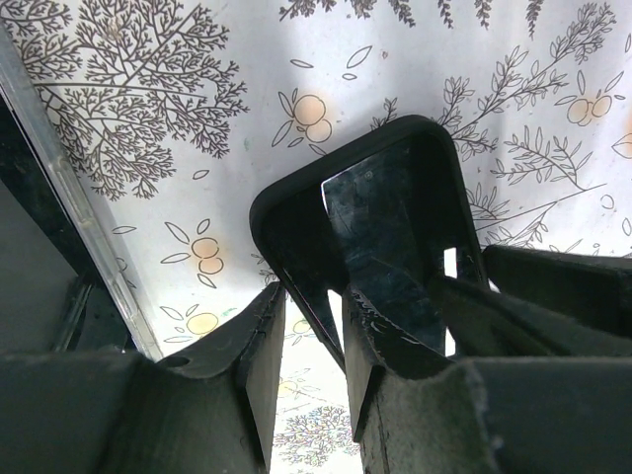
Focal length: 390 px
1. Which sits closer to the camera, the spot at pixel <18, 135> or the spot at pixel <129, 218>, in this frame?
The spot at pixel <18, 135>
2. Which sits closer to the camera, the spot at pixel <162, 416> or the spot at pixel <463, 131>, in this frame?
The spot at pixel <162, 416>
3. Which sits closer to the camera, the spot at pixel <74, 438> or the spot at pixel <264, 242>, in this frame?
The spot at pixel <74, 438>
4. Report the point-to-point distance between the spot at pixel <129, 218> and the spot at pixel <463, 131>.
12.1 cm
5. Say how far the spot at pixel <70, 423> is from the spot at pixel <264, 242>.
10.5 cm
6. Depth estimate for the spot at pixel <70, 423>, please.
3.0 cm
7. Tell me how far it is between the spot at pixel <162, 416> and the spot at pixel <18, 135>.
9.5 cm
